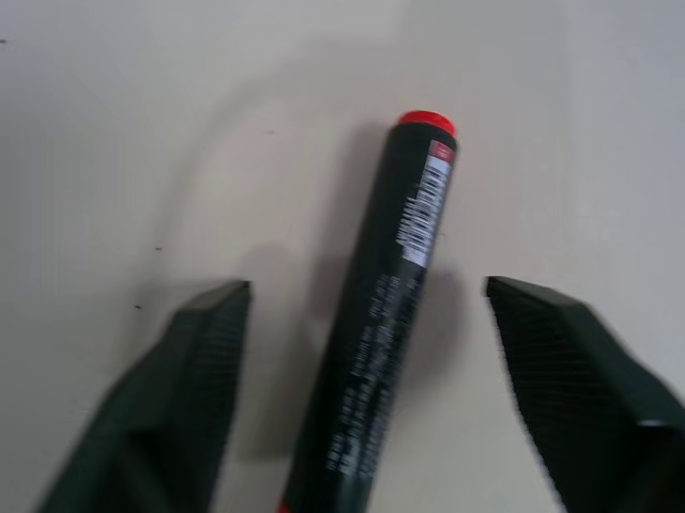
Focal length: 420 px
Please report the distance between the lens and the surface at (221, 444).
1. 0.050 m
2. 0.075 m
2
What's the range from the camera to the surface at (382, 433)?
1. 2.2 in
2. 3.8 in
2
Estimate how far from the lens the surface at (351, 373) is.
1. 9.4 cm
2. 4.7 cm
1
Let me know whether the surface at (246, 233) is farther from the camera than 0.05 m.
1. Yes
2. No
1
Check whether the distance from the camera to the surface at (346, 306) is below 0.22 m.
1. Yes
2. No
1
